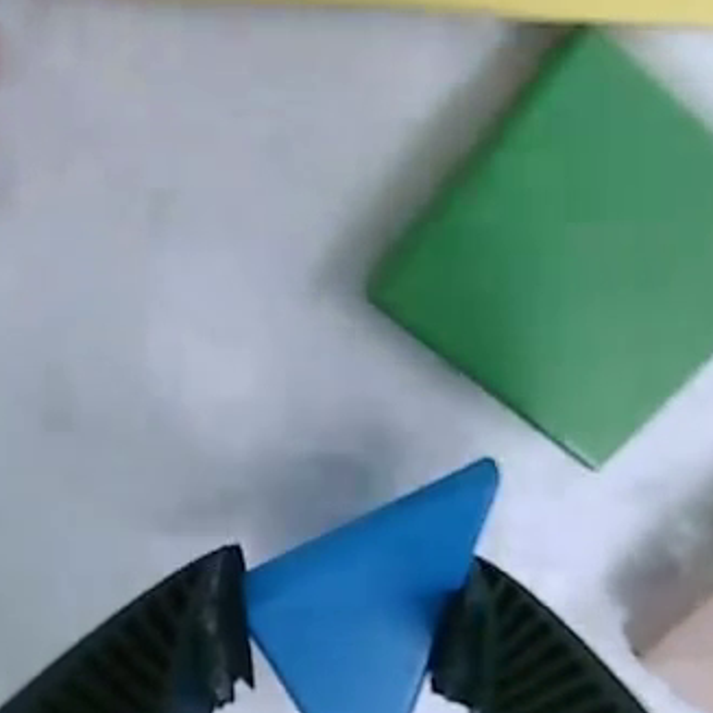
Prompt: Would cropping away the right half of this picture keep the green square in view?
Response: no

Prompt: Suppose the green square gets nudged to the right in the picture; would it end up more centred?
Response: no

